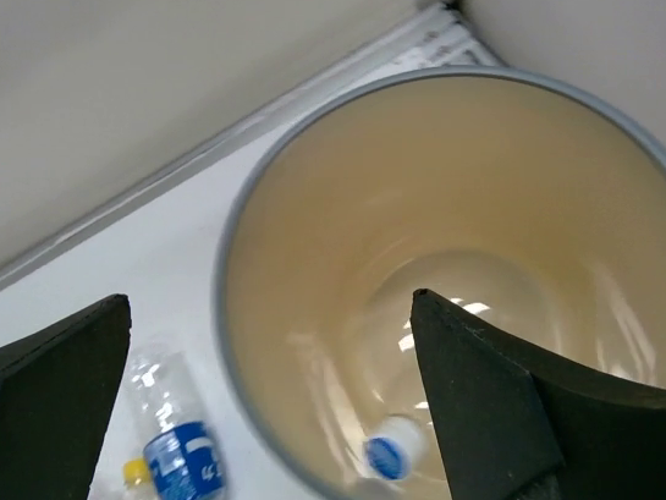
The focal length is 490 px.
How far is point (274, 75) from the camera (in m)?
0.620
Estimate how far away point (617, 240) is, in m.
0.264
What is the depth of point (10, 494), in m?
0.084
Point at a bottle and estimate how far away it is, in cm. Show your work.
Location: (180, 450)
Opposite edges: (143, 450), (208, 430)
Size in pixels = sqrt((208 - 143)^2 + (450 - 430)^2) = 68 px
Actual size: about 6.5 cm
Distance from the camera = focal length * actual size / size in pixels = 490 * 6.5 / 68 = 46.8 cm
